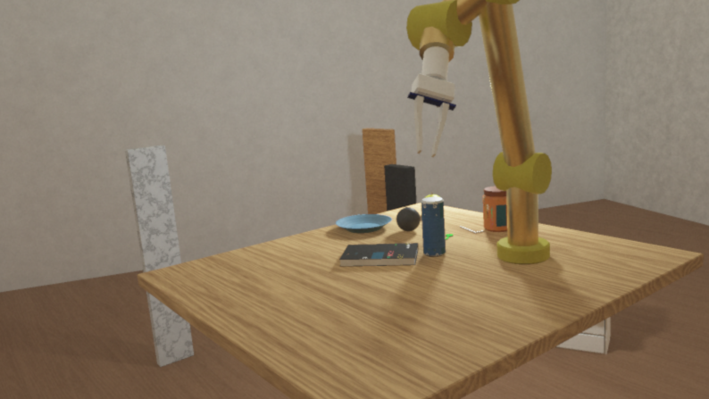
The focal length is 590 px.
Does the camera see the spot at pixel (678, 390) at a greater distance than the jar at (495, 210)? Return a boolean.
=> true
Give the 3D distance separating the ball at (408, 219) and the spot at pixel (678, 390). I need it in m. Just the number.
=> 1.47
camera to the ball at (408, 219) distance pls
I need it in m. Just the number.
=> 1.58
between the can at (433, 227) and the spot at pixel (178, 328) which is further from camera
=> spot at pixel (178, 328)
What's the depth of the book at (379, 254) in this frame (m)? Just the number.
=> 1.37
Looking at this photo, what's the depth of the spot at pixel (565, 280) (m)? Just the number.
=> 1.17
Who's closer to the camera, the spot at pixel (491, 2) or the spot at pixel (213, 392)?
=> spot at pixel (491, 2)
